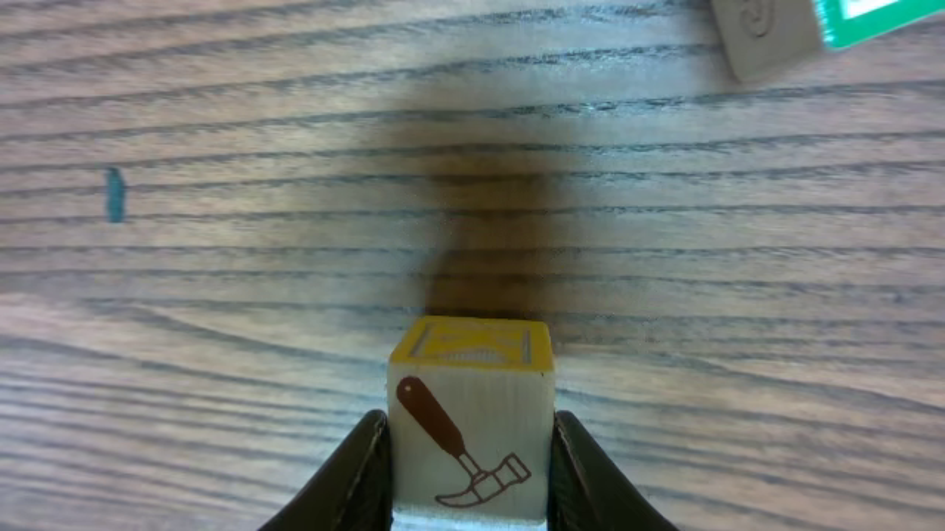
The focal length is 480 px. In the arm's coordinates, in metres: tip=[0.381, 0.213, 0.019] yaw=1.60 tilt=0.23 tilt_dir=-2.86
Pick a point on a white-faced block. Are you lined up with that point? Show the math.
White-faced block: at (470, 370)
Where the gripper would land: (466, 439)
Offset right in the picture ≈ 0.002 m
Offset up in the picture ≈ 0.018 m
Picture right, in the arm's axes = (cos(yaw), sin(yaw)) = (cos(1.60), sin(1.60)) = (-0.029, 1.000)
Picture up, in the arm's axes = (-sin(yaw), cos(yaw)) = (-1.000, -0.029)
Move = offset right × picture right + offset up × picture up = 0.002 × (-0.029, 1.000) + 0.018 × (-1.000, -0.029) = (-0.018, 0.001) m
Goal = tip + move = (0.381, 0.213) + (-0.018, 0.001) = (0.363, 0.214) m
Length of the move = √((-0.018)² + 0.001²) = 0.018 m
Lined up (within 0.02 m)? 0.018 < 0.02, so yes
